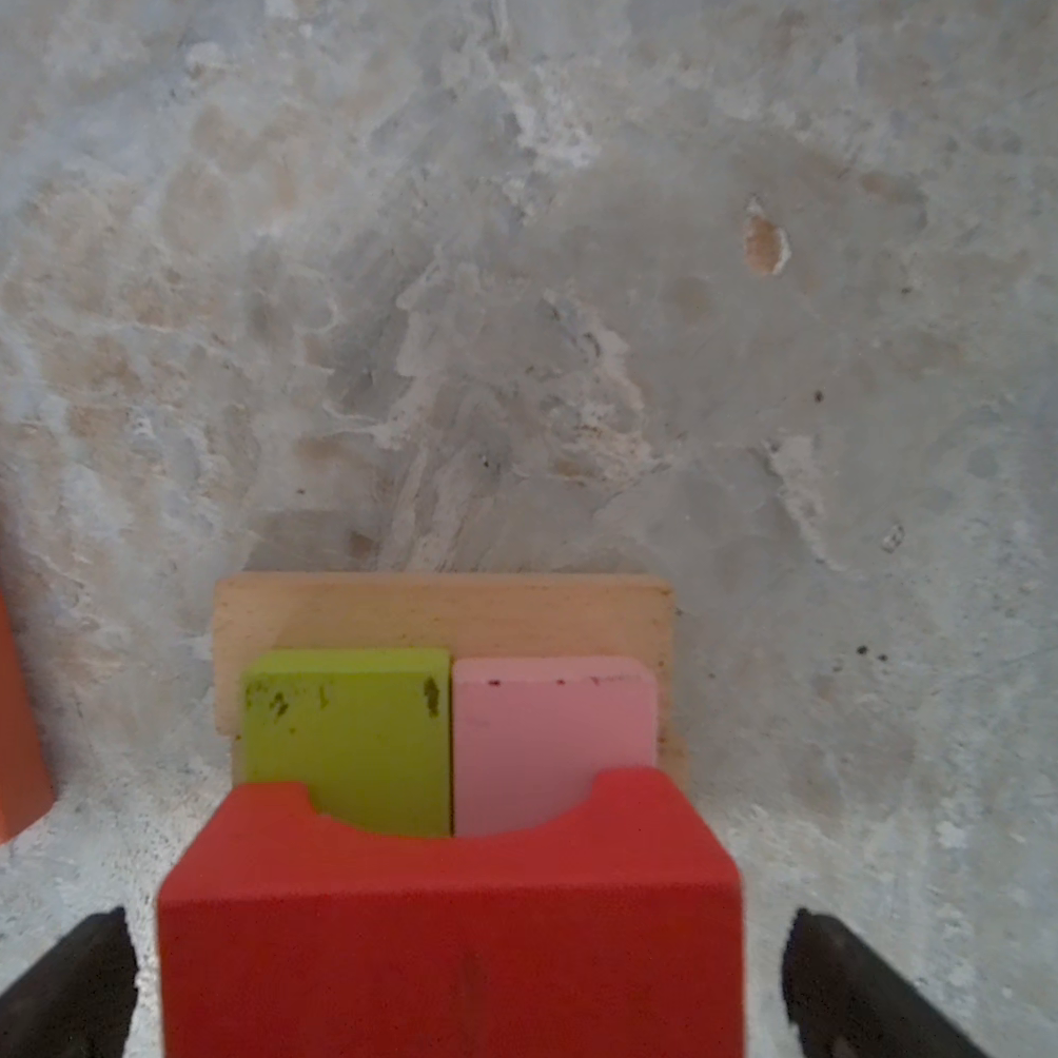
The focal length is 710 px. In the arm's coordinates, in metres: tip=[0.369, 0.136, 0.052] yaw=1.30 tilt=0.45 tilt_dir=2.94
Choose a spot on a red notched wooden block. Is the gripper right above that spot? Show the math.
Red notched wooden block: pixel (396, 983)
Where the gripper would land: (446, 960)
Offset right in the image ≈ -0.005 m
Offset up in the image ≈ 0.009 m, ignoring height (the point only appears below the landing spot because of the viewpoint)
Image right, in the arm's axes = (cos(yaw), sin(yaw)) = (cos(1.30), sin(1.30)) = (0.267, 0.964)
Image up, in the arm's axes = (-sin(yaw), cos(yaw)) = (-0.964, 0.267)
Move = offset right · image right + offset up · image up = -0.005 · (0.267, 0.964) + 0.009 · (-0.964, 0.267) = (-0.010, -0.002) m
Target = tip + move = (0.369, 0.136) + (-0.010, -0.002) = (0.359, 0.134) m
Length of the move = √((-0.010)² + (-0.002)²) = 0.010 m
Lined up (within 0.02 m)? 0.010 < 0.02, so yes
